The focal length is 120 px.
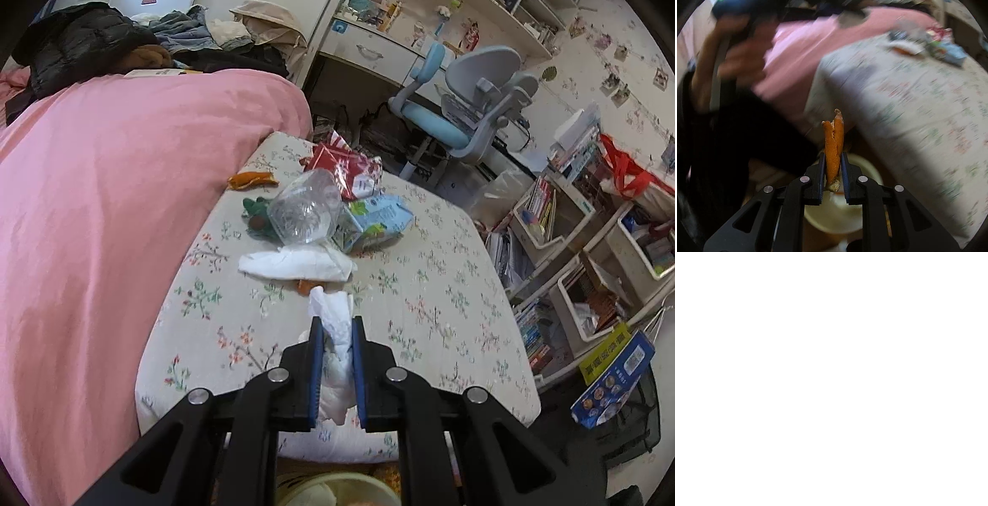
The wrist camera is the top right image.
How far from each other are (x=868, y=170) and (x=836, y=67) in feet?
0.81

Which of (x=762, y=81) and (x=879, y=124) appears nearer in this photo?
(x=879, y=124)

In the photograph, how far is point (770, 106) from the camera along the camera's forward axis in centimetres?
25.9

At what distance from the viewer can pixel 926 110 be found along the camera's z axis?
0.414ft

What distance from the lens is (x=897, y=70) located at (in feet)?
0.58

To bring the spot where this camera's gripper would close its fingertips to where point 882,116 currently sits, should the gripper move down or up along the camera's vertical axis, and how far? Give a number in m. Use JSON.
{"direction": "up", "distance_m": 0.049}

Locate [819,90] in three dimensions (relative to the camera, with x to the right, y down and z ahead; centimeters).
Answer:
(-3.0, -8.8, 28.6)

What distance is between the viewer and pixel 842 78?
0.653ft

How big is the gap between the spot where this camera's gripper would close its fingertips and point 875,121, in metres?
0.08

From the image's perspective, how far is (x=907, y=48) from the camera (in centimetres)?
17.5

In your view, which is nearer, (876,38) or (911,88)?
(911,88)

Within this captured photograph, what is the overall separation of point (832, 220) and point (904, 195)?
14.57 inches

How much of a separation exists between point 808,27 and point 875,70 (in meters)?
0.36

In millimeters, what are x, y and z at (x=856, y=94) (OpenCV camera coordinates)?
(38, -49, 179)

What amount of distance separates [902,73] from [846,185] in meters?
0.20

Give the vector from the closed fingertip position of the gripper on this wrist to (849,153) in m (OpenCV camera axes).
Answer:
(0.081, 0.091, 0.409)

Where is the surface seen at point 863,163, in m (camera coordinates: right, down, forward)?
(0.077, 0.094, 0.282)

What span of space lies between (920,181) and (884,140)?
0.264 feet

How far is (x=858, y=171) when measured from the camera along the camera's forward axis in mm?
88

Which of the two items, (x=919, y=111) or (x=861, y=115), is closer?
(x=919, y=111)

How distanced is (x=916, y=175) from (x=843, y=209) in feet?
1.34

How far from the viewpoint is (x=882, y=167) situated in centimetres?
47.8

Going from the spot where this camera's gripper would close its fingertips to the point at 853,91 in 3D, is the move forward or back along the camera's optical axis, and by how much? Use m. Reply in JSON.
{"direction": "forward", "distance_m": 0.054}

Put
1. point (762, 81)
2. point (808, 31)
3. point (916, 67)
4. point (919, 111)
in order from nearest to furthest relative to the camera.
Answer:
point (919, 111) < point (916, 67) < point (762, 81) < point (808, 31)

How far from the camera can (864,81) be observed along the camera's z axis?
6.92 inches

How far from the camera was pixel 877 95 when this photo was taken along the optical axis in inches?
6.19

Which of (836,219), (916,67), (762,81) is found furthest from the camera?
(836,219)
